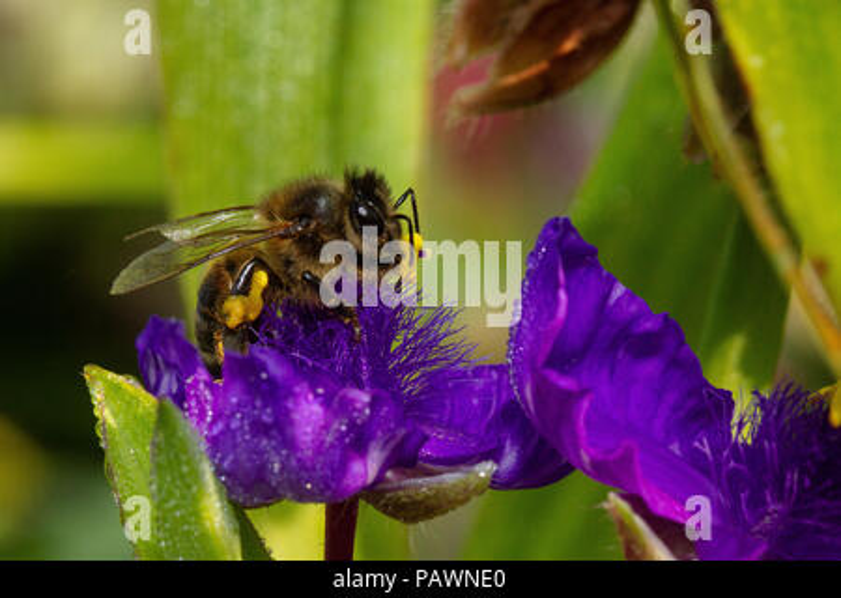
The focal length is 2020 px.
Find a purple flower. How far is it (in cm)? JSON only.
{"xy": [346, 404], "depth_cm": 8.6}
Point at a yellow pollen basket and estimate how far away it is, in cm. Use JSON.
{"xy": [245, 303], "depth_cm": 9.8}
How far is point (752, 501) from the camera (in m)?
0.090
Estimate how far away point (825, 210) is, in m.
0.091
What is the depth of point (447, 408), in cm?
9.3
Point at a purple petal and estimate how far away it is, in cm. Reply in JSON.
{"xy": [613, 376], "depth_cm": 8.9}
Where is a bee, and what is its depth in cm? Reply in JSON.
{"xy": [268, 253], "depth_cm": 9.9}
